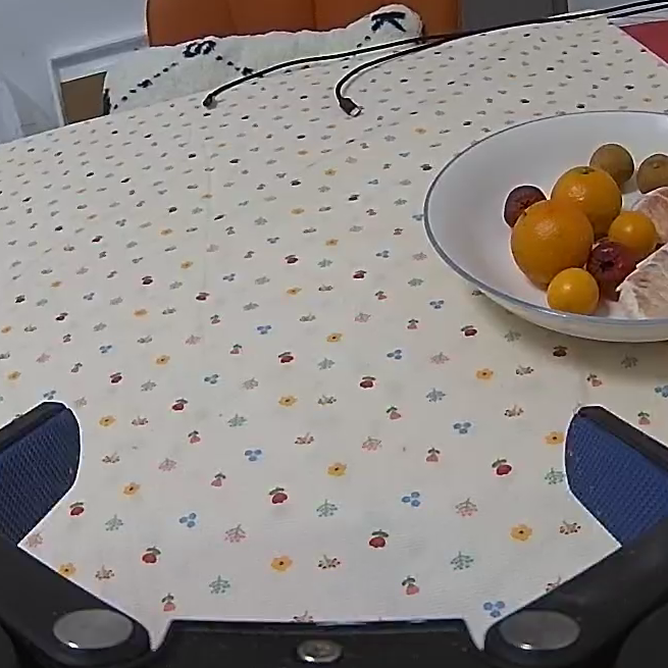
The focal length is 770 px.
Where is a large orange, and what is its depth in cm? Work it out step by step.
Location: (554, 238)
Edge pixels: (515, 260), (587, 218)
Apparent span = √((587 − 515)² + (260 − 218)²) = 83 px
True span ≈ 4.1 cm
Distance = focal length × true span ÷ apparent span = 770 × 4.1 ÷ 83 = 38.0 cm
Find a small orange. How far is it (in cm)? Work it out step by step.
Location: (594, 192)
Edge pixels: (564, 173), (617, 215)
Apparent span = √((617 − 564)² + (215 − 173)²) = 68 px
True span ≈ 3.6 cm
Distance = focal length × true span ÷ apparent span = 770 × 3.6 ÷ 68 = 40.8 cm
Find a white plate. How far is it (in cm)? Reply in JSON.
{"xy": [469, 233], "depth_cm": 40.0}
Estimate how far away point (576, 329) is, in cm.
31.4
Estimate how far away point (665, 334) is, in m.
0.302
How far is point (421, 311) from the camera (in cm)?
38.4
